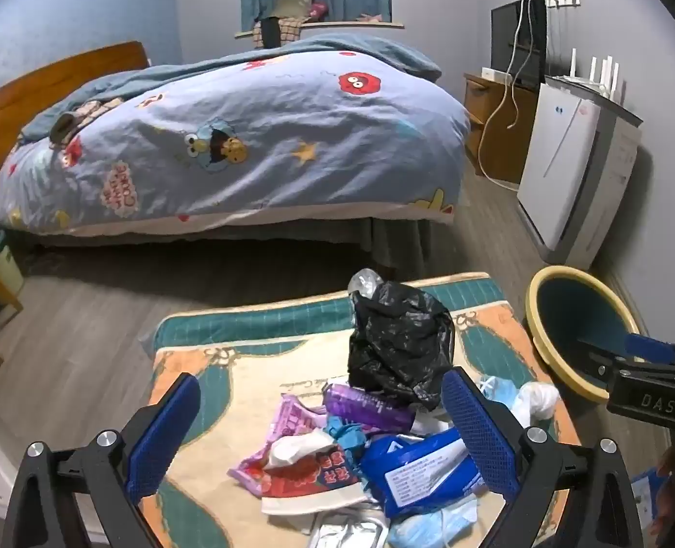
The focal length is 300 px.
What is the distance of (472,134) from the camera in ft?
4.381

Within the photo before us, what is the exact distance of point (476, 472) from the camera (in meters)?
0.216

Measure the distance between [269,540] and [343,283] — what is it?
62.9 cm

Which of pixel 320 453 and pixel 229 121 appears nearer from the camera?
pixel 320 453

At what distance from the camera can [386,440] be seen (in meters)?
0.241

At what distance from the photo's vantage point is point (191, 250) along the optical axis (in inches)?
35.23

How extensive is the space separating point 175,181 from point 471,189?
117.1cm

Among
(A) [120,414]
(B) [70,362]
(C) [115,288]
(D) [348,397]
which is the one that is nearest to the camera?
(D) [348,397]

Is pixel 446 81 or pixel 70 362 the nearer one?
pixel 70 362

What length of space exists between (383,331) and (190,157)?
549 mm

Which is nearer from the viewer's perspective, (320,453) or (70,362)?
(320,453)

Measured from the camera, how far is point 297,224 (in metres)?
0.634

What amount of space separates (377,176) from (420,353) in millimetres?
305

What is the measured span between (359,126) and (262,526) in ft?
1.846

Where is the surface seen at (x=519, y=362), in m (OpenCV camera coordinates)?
(0.244, 0.113, 0.332)

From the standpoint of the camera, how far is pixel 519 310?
70.1cm

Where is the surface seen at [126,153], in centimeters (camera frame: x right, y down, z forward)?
(-52.9, -31.9, 57.4)

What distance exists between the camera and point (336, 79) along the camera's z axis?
0.470 metres

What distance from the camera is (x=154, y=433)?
0.066 metres

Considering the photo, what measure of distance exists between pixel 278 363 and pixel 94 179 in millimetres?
773

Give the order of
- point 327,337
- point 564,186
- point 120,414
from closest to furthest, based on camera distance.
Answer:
point 327,337 < point 120,414 < point 564,186

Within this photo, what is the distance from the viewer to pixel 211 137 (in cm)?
53.0

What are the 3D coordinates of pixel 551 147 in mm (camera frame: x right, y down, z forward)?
(732, -442, 760)
